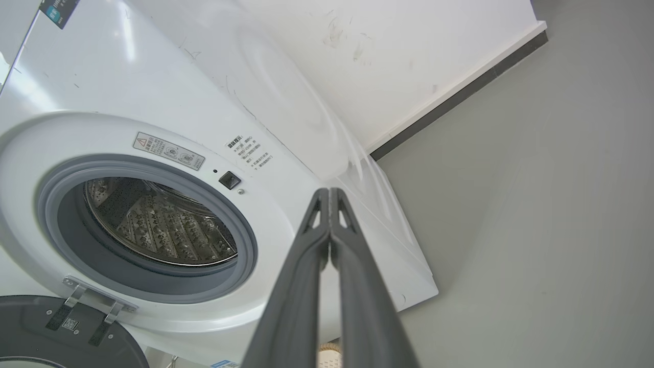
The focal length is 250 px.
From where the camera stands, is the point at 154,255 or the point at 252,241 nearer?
the point at 252,241

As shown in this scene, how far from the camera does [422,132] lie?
0.956 metres

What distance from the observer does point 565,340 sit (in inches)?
14.44

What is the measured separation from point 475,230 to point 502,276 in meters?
0.122

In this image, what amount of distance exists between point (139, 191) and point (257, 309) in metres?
0.495

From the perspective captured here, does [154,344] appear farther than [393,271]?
Yes

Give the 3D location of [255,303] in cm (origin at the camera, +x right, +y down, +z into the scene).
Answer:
(-14.8, 25.7, 52.8)

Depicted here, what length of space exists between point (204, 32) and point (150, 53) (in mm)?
96

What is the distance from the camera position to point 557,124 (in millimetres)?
601

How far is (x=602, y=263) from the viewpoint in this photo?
0.392 meters

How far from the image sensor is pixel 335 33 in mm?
787

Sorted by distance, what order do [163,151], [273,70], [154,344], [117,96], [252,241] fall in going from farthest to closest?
[154,344] > [273,70] > [252,241] > [163,151] > [117,96]

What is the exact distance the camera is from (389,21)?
768 millimetres

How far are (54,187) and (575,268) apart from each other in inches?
32.61

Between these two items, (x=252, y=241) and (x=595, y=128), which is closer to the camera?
(x=252, y=241)

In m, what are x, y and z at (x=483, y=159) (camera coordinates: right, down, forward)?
(0.436, -0.063, 0.691)

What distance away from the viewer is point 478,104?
0.840 meters

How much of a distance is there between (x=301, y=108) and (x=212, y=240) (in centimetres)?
53.0

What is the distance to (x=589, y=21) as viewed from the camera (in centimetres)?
71.7

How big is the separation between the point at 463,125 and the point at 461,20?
324mm

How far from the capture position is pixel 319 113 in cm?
60.4

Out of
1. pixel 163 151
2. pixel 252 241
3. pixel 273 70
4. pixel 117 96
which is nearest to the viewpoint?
pixel 117 96

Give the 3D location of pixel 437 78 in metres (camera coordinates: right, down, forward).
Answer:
(0.386, -0.360, 0.864)
